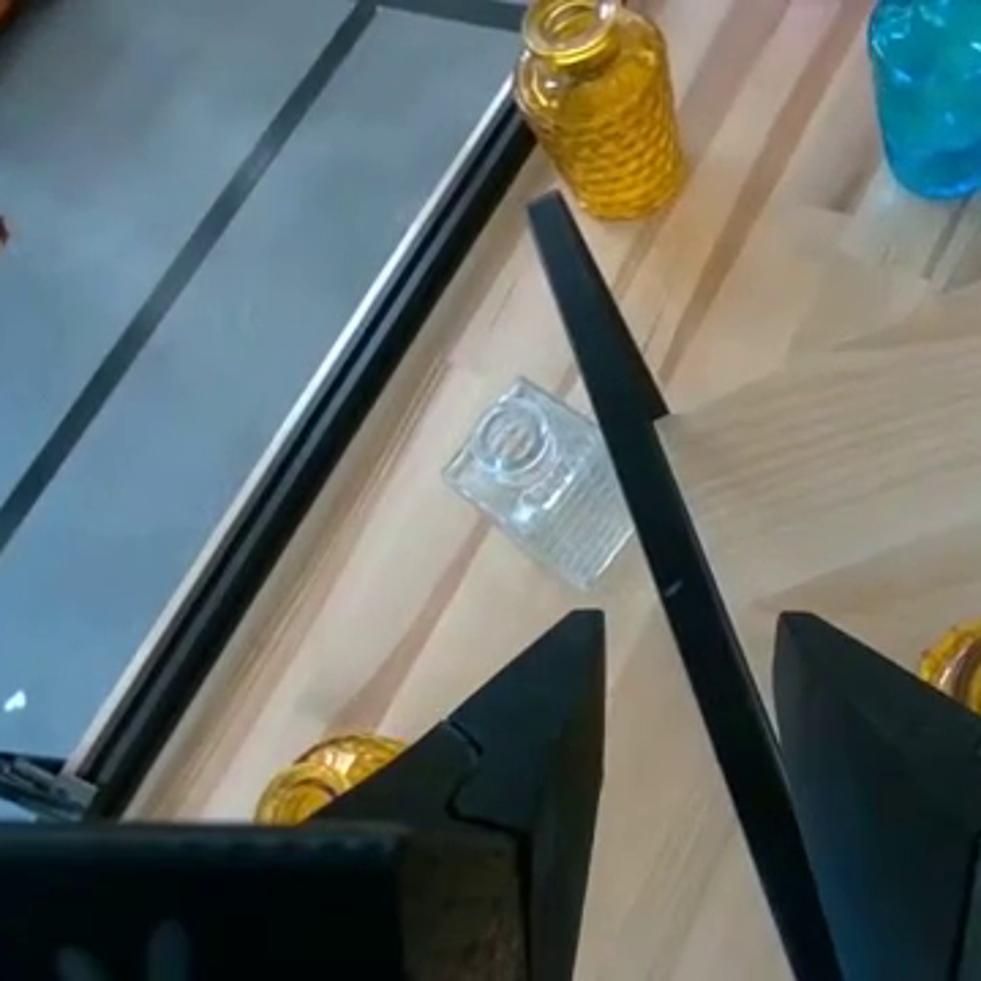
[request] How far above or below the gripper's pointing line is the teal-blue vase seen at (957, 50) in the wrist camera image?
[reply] Go 4.0 inches up.
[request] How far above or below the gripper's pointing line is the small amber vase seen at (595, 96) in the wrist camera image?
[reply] Go 3.5 inches up.
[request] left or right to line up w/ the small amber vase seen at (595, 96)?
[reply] Confirmed: left.
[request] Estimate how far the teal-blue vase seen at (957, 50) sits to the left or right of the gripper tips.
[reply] About 4.7 inches right, I think.
